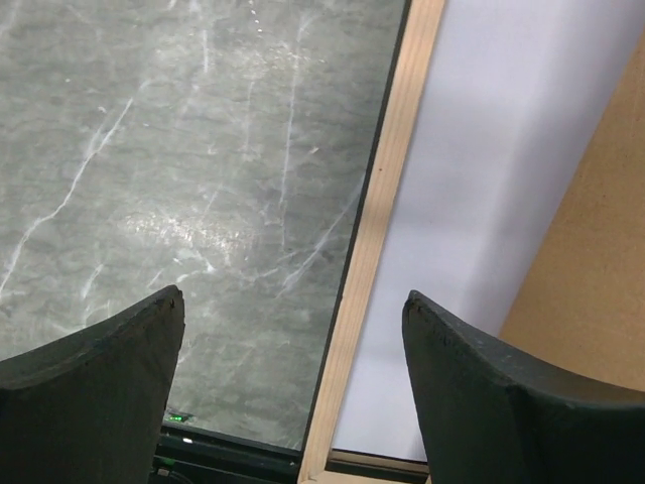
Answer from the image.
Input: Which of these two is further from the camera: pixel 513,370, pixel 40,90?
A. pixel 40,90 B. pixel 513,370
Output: A. pixel 40,90
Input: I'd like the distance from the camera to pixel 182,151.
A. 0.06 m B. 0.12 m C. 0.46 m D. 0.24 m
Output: D. 0.24 m
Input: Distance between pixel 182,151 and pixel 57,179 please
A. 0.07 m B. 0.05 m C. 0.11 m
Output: A. 0.07 m
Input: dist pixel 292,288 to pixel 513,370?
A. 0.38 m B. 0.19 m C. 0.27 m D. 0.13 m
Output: B. 0.19 m
